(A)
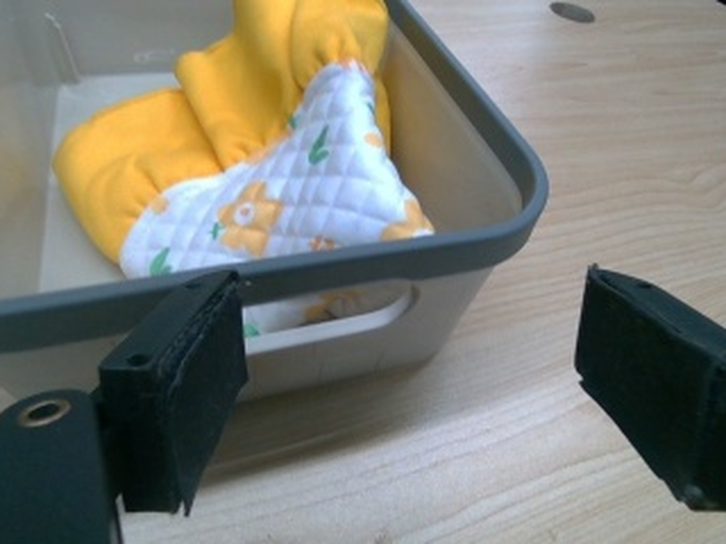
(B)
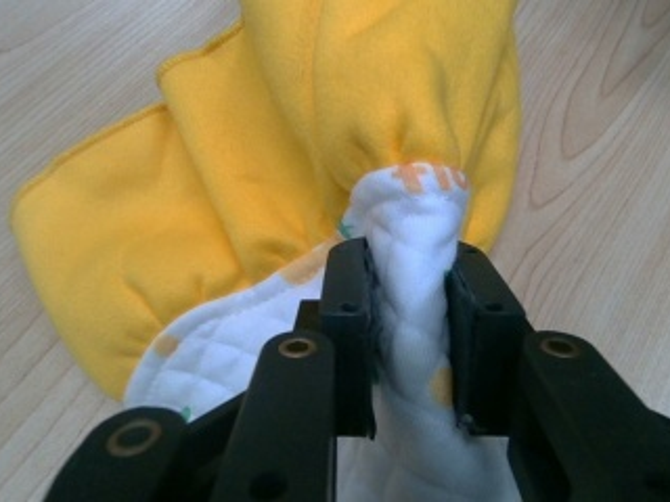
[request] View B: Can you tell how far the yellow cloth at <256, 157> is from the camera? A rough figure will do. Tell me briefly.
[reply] Roughly 16 cm.
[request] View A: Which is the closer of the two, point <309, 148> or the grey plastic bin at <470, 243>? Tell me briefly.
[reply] It's the grey plastic bin at <470, 243>.
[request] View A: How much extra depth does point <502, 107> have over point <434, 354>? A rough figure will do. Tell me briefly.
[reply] Roughly 15 cm.
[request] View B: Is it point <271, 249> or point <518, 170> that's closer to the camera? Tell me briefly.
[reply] point <271, 249>
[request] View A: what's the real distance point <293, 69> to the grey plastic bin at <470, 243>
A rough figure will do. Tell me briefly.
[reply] Around 11 cm, point to point.
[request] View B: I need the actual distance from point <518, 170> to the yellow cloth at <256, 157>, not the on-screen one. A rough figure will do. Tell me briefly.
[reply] The distance is about 10 cm.
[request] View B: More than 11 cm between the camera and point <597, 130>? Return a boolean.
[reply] true
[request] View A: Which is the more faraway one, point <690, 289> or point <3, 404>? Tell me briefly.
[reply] point <690, 289>
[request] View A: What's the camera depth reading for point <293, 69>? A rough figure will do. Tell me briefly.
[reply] Approximately 20 cm.
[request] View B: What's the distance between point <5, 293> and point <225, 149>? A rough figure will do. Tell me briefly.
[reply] Close to 9 cm.
